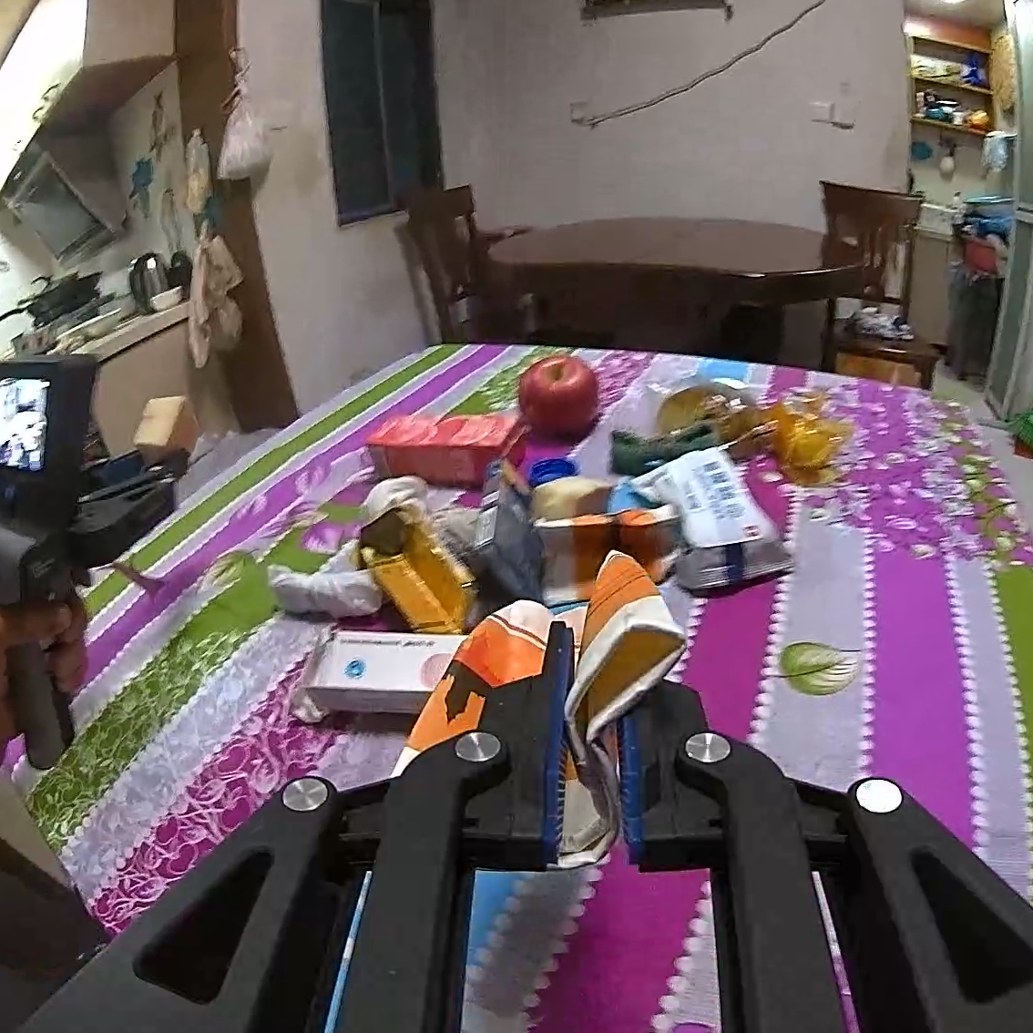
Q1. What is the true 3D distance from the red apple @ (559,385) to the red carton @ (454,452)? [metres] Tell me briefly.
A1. About 0.115 meters.

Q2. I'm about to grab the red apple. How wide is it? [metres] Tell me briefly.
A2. Roughly 0.071 meters.

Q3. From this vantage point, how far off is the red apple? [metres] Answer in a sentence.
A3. I'd estimate 0.490 meters.

